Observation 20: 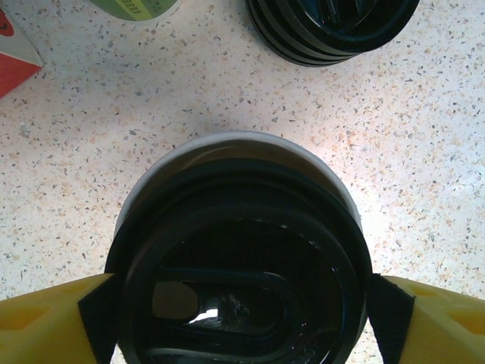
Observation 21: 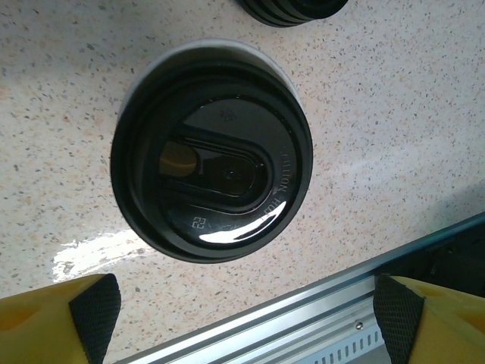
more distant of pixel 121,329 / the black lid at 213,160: pixel 121,329
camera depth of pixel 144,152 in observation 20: 20 centimeters
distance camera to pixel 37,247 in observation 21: 22 centimeters
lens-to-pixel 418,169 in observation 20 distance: 21 centimeters
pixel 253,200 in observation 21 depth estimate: 13 centimeters
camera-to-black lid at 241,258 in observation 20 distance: 8 centimeters
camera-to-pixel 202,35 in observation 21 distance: 22 centimeters
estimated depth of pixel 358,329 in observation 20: 9 centimeters
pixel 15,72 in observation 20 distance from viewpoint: 18 centimeters
